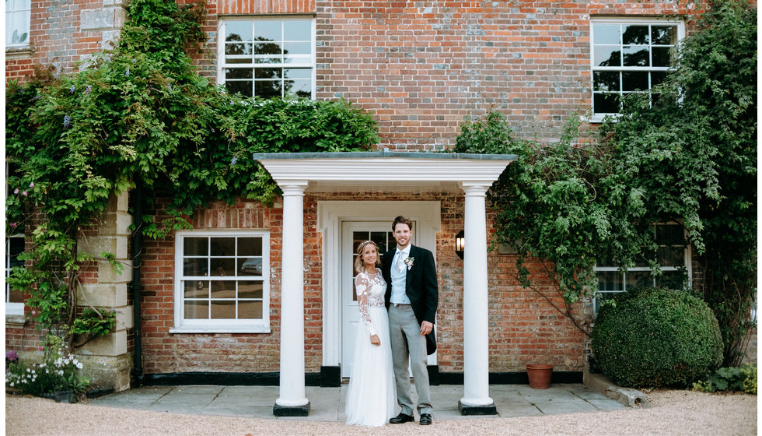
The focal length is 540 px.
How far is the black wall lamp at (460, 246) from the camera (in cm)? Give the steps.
Edges: (462, 230), (461, 259)
Real span ≈ 40.7 cm
Span in the image = sqrt((462 - 461)^2 + (259 - 230)^2) = 29 px
Depth = focal length * real span / span in the image = 540 * 40.7 / 29 = 757.9 cm
